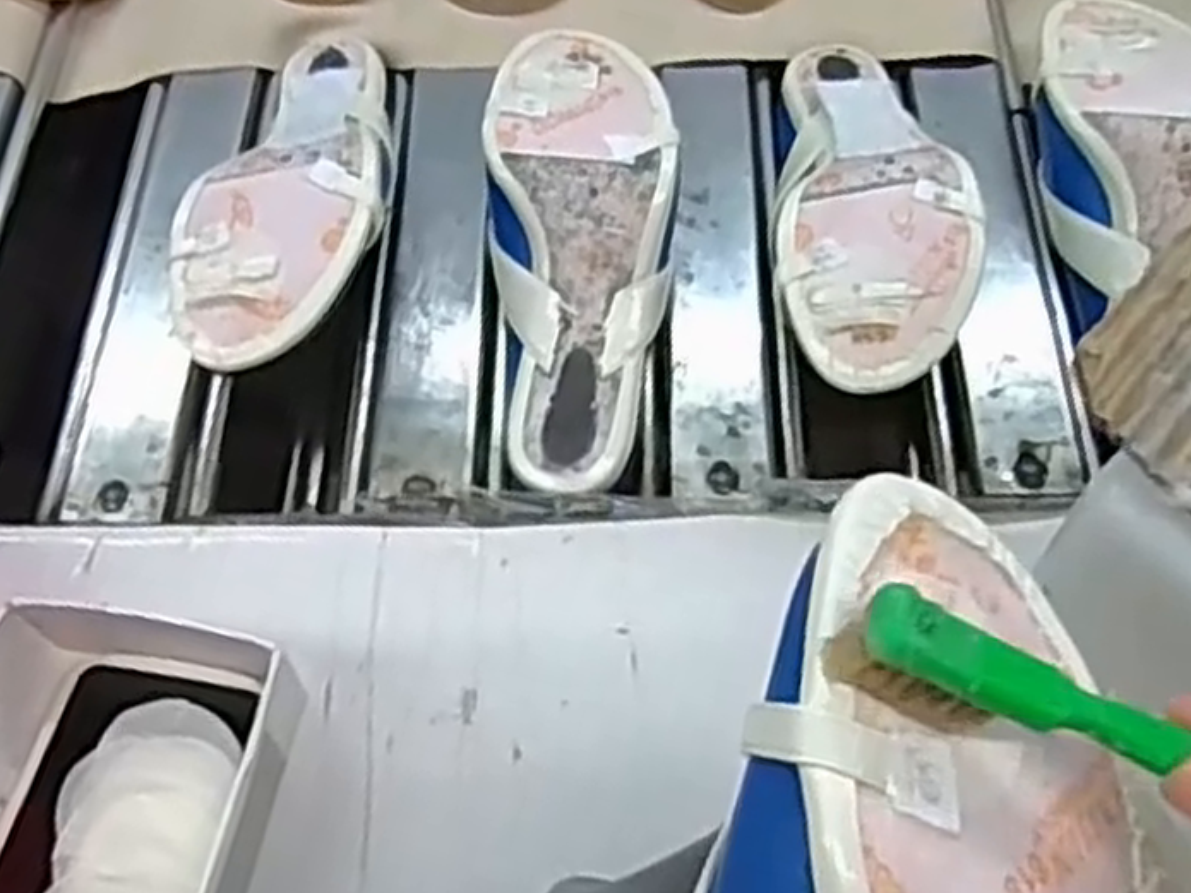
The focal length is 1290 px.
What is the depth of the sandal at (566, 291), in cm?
58.6
